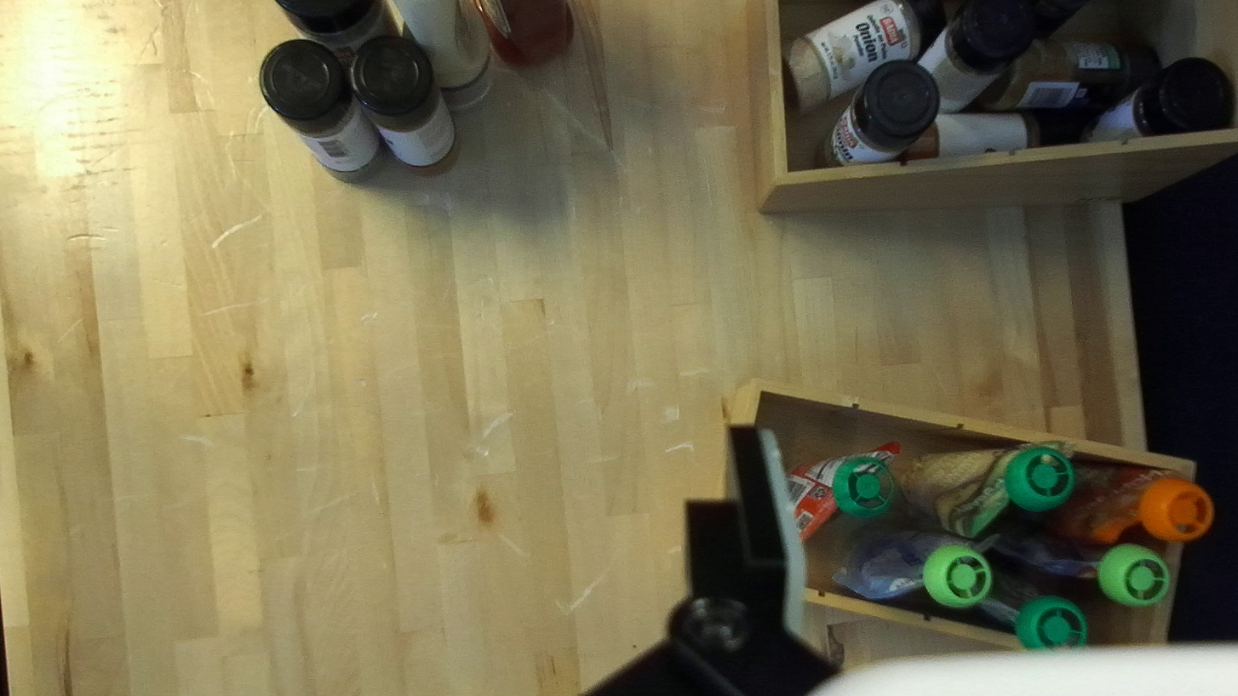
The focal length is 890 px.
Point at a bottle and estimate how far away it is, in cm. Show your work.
Location: (301, 81)
Opposite edges: (291, 128), (353, 95)
Span in the image = sqrt((353 - 291)^2 + (128 - 95)^2) = 70 px
Physical span: about 3.8 cm
Depth = focal length * physical span / span in the image = 890 * 3.8 / 70 = 48.3 cm
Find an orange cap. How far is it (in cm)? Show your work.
Location: (1176, 505)
Opposite edges: (1176, 477), (1176, 540)
Span in the image = 540 - 477 = 63 px
Physical span: about 3.2 cm
Depth = focal length * physical span / span in the image = 890 * 3.2 / 63 = 45.2 cm
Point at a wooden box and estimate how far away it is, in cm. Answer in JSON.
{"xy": [1131, 174], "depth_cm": 56.0}
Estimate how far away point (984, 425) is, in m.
0.532
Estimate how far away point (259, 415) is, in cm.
57.9
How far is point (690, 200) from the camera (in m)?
0.605
